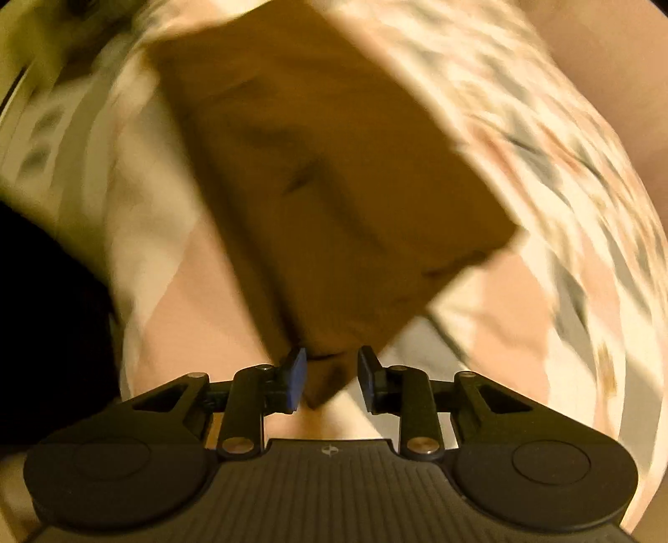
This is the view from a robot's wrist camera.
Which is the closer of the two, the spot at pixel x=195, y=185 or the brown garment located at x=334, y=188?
The spot at pixel x=195, y=185
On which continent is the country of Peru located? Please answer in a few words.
South America
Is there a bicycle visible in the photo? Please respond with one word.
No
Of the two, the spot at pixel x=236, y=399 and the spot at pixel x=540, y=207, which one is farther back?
The spot at pixel x=540, y=207
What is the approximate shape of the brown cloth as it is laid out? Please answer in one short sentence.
The brown cloth is roughly rectangular.
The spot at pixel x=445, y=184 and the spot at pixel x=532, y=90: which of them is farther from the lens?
The spot at pixel x=532, y=90
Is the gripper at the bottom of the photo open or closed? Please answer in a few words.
It is partly open.
